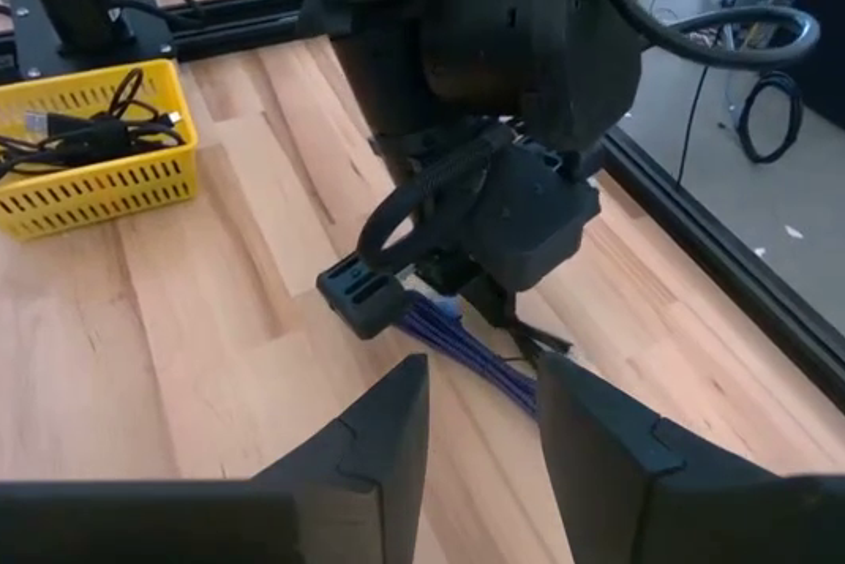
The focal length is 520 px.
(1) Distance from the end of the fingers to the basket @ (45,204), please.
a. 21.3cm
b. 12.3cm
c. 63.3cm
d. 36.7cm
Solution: d
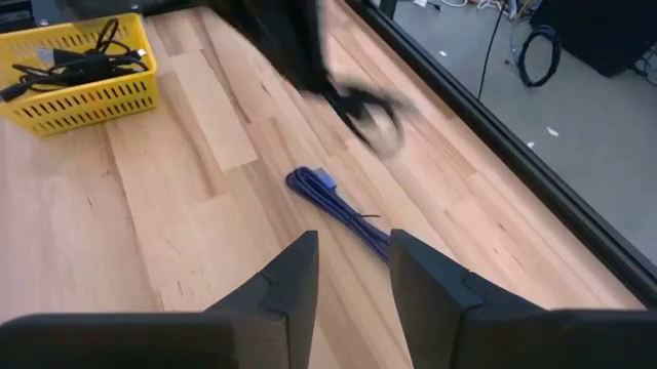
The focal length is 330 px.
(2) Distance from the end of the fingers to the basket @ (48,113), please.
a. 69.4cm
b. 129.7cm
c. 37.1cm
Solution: c
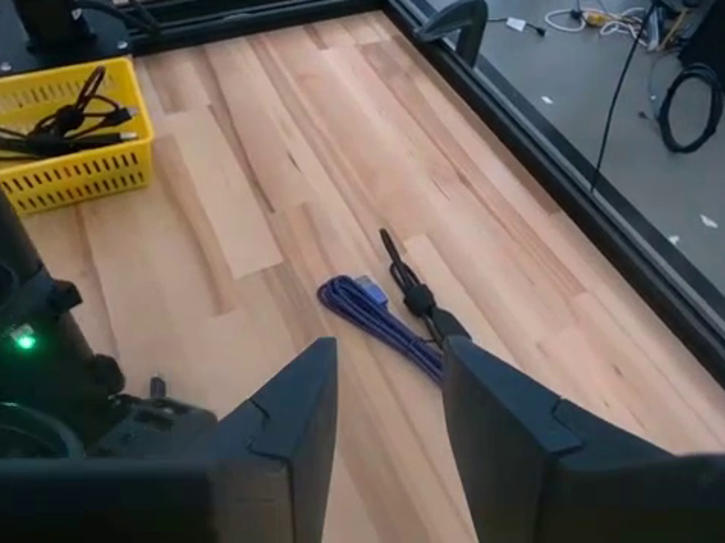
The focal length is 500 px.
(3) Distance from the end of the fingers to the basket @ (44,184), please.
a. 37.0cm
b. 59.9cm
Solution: a
